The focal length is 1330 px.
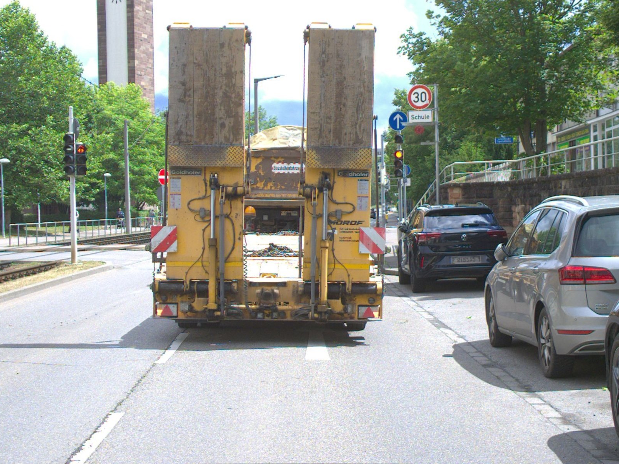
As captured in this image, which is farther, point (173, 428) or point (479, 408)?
point (479, 408)

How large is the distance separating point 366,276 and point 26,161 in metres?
64.8

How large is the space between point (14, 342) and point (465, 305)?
26.7 ft

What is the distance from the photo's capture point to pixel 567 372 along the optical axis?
11342mm

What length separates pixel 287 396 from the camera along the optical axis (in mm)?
10847

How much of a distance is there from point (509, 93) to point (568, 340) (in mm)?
24186

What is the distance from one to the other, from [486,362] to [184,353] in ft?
10.4

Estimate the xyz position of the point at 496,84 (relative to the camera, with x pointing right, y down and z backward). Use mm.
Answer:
(4812, -3769, -34162)

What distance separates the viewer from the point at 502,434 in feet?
29.5

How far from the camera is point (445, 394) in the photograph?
11.1 m

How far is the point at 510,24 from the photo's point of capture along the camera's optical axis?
34.5m

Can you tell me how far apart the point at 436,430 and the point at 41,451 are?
2.74m

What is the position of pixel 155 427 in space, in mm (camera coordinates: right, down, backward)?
(-1083, 1367, -9293)

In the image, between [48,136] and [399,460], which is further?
[48,136]

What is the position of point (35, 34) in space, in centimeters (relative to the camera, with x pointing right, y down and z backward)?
(-1538, -1098, -7412)

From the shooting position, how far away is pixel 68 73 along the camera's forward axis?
243 feet

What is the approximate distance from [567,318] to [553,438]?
230 centimetres

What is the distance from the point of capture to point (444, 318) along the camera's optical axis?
1856 cm

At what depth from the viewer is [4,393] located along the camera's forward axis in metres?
10.7

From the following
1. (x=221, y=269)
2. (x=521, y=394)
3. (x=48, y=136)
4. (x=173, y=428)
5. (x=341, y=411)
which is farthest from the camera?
(x=48, y=136)

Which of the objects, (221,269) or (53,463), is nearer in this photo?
(53,463)

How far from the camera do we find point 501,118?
111 ft

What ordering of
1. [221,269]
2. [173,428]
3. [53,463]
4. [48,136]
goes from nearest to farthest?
[53,463] → [173,428] → [221,269] → [48,136]
